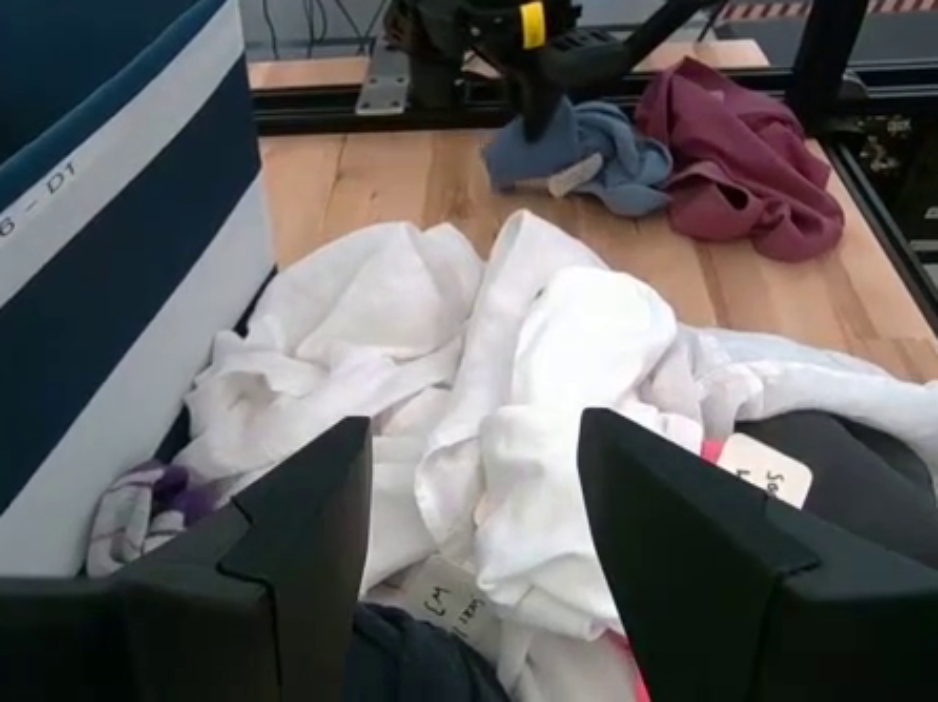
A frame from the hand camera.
**Which side edge of the image, left or right, would the dark grey garment @ x=869, y=494 reach if pushed sideways along the longest route out?**
left

**Sliding the dark grey garment @ x=869, y=494 straight sideways out of the frame, which way is the longer trip, left or right?**
left

**If you had to nudge the paper tag @ x=753, y=461 into the gripper's reach, which direction, right or left, in the camera frame would you nudge it?**
left

